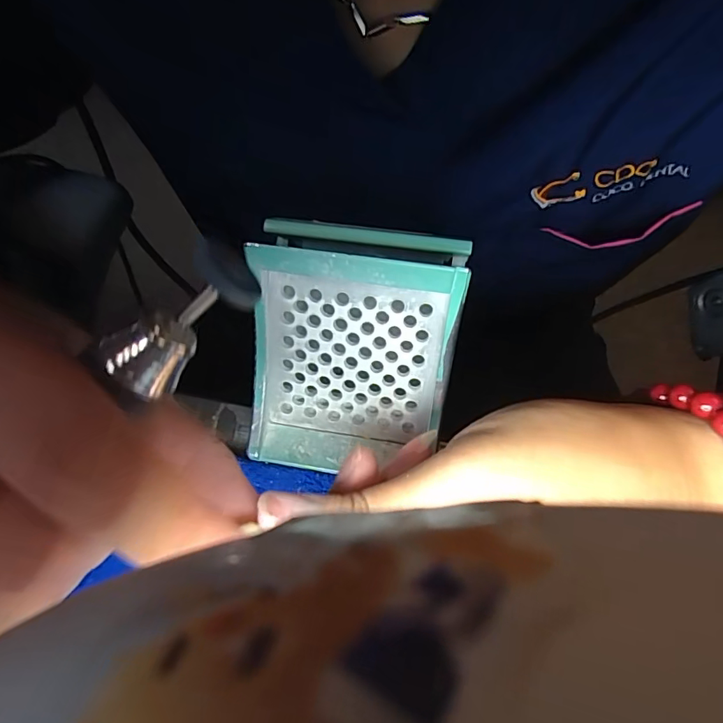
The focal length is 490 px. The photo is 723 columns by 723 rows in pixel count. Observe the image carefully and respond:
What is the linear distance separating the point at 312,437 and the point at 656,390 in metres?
0.124

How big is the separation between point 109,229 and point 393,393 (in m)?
0.238

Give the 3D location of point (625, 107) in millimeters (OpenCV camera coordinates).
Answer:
(112, -108, 207)

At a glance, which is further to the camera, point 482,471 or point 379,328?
point 379,328

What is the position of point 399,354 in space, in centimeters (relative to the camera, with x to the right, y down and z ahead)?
(1.4, -0.3, 18.2)

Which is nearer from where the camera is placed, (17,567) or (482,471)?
(17,567)

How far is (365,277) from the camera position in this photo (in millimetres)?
162

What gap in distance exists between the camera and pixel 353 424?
0.199m

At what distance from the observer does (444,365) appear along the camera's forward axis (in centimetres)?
17.8

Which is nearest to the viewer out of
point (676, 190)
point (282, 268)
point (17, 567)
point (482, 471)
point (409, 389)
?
point (17, 567)

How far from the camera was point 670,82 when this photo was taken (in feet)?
0.646

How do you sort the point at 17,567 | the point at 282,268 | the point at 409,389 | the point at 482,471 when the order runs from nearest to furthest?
the point at 17,567
the point at 482,471
the point at 282,268
the point at 409,389

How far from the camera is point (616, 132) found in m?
0.218

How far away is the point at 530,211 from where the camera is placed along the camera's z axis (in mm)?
257

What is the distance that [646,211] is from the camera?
26.4 centimetres

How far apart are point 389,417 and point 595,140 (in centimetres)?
15.7

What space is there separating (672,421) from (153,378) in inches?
5.19

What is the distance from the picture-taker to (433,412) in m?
0.185

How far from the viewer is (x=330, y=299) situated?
0.176 meters

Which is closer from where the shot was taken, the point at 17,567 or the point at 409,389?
the point at 17,567

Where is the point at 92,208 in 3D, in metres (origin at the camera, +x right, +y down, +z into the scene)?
(-0.171, -0.097, 0.310)

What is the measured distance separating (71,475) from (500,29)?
0.226m
